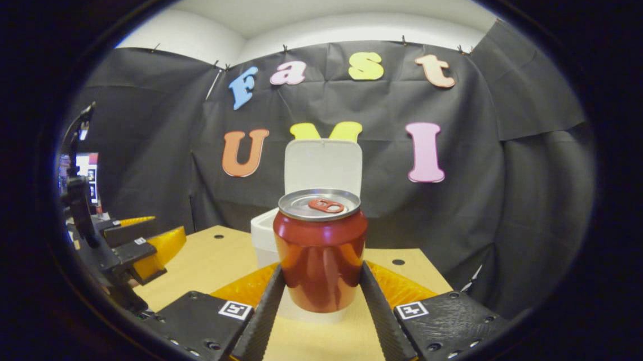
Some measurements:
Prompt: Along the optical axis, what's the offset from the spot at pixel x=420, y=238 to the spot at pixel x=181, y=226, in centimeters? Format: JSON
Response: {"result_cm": 18.0}

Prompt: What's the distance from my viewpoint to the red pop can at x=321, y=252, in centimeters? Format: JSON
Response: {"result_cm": 9.1}

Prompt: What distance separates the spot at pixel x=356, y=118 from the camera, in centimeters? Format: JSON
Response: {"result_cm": 81.7}

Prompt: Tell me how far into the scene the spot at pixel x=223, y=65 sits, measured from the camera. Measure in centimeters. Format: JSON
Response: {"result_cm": 104.1}

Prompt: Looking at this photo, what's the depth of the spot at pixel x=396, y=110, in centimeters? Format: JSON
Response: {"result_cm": 75.9}

